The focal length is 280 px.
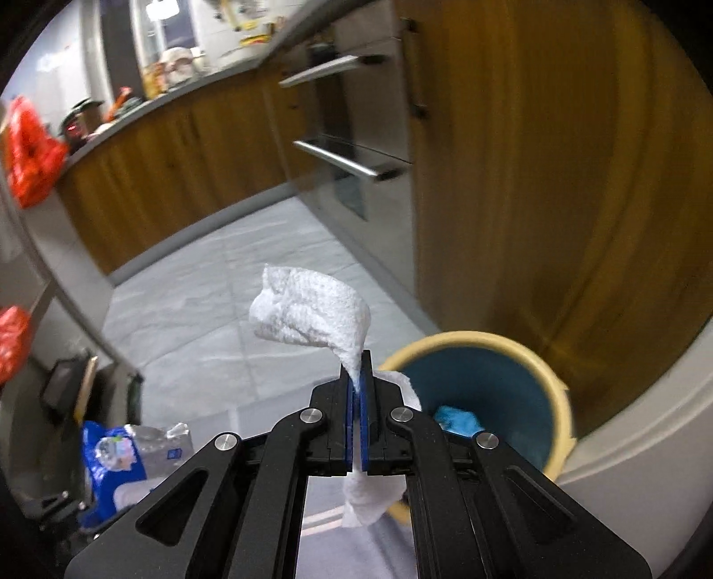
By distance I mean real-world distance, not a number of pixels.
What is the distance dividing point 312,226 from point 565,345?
1.055 meters

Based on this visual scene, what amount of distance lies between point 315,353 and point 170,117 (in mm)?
1217

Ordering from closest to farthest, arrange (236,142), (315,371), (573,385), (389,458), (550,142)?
(389,458) < (550,142) < (573,385) < (315,371) < (236,142)

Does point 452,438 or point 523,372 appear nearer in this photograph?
point 452,438

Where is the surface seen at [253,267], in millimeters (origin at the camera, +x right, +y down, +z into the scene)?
(-399, -104, 998)

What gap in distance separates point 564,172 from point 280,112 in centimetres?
111.1

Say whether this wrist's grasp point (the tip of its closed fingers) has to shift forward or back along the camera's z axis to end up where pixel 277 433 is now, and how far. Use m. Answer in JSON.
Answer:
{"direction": "back", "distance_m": 0.060}

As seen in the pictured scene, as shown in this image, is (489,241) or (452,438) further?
(489,241)

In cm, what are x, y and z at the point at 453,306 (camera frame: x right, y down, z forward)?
(17.3, 2.1, 47.2)

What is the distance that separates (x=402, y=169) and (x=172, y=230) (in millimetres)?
1286

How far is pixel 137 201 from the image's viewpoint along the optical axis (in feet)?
3.193

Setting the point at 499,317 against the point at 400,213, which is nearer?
the point at 499,317

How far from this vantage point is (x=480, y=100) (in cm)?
21.7

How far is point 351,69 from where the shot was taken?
379mm

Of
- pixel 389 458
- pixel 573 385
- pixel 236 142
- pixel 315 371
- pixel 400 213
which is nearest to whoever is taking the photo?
pixel 389 458

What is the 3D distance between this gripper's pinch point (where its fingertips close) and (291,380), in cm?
56.0

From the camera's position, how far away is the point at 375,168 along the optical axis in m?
0.467

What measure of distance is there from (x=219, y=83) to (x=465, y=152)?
4.036 ft

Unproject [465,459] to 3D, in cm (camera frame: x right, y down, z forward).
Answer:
(3.1, 4.7, 6.4)

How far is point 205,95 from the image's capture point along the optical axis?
0.854 metres

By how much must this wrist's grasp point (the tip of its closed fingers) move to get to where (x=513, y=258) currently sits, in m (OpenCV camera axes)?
(0.188, -0.080, 0.162)

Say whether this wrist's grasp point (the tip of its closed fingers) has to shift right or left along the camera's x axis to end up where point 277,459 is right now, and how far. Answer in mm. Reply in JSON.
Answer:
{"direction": "left", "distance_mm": 22}

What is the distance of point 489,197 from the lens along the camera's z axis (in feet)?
0.935

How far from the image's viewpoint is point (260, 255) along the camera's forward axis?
3.450 feet

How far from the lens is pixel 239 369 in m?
0.676

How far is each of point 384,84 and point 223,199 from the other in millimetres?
1162

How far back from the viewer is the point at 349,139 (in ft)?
1.758
